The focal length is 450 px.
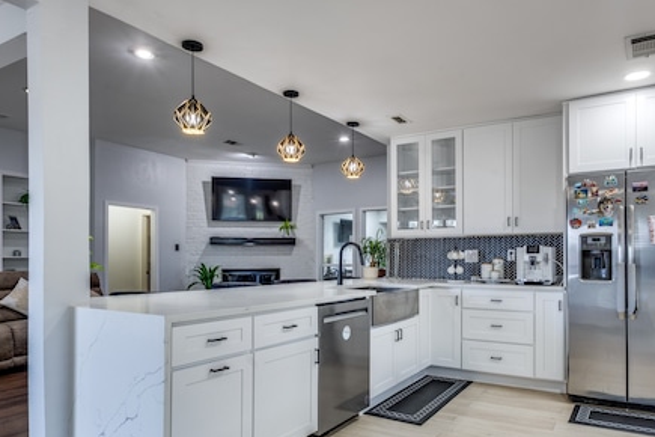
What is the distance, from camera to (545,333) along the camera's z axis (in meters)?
3.59

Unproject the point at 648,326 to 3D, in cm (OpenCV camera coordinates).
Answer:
(236, 79, 310)

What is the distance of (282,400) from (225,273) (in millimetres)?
5989

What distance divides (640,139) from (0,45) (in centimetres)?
425

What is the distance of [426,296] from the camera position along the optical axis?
410 cm

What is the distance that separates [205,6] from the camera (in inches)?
103

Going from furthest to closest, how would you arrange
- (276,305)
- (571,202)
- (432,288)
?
(432,288) > (571,202) > (276,305)

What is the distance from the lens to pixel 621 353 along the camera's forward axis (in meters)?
3.18

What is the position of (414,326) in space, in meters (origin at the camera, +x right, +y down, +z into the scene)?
(0.77, 0.94, 3.84)

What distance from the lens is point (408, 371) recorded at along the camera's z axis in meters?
3.71

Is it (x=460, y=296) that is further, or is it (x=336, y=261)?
(x=336, y=261)

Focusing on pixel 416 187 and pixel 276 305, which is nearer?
pixel 276 305

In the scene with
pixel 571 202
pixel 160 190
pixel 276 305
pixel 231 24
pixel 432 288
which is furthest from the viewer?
pixel 160 190

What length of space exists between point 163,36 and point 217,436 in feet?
7.62

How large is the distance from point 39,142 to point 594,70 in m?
3.41

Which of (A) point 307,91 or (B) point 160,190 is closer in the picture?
(A) point 307,91

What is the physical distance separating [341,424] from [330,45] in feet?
8.11

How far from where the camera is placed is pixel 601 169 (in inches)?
137

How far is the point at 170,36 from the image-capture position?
116 inches

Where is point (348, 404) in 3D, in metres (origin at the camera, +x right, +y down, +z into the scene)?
(0.14, 1.25, 2.93)

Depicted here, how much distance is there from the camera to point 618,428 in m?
2.80

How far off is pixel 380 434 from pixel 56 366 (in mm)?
1859

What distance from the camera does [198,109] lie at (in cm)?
306
